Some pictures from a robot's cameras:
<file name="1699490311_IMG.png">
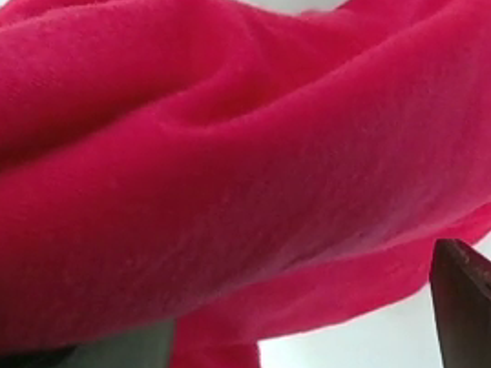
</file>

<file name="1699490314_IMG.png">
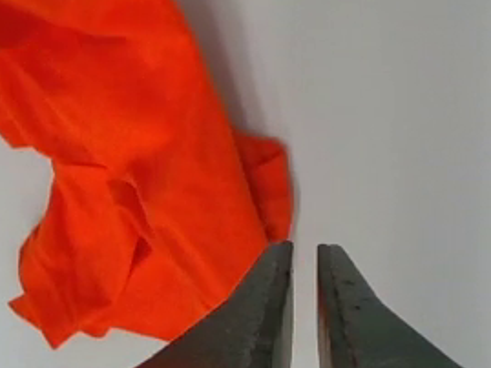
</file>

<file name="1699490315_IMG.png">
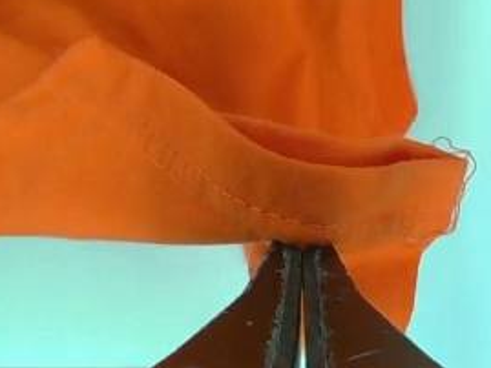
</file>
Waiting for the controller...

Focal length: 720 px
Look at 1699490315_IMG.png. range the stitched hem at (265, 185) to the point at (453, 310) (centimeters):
24
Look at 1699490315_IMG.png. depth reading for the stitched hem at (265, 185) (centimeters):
15
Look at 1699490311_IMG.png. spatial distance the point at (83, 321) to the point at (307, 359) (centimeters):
31
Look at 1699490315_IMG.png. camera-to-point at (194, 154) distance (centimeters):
16
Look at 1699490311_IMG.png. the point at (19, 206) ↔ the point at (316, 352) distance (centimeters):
31
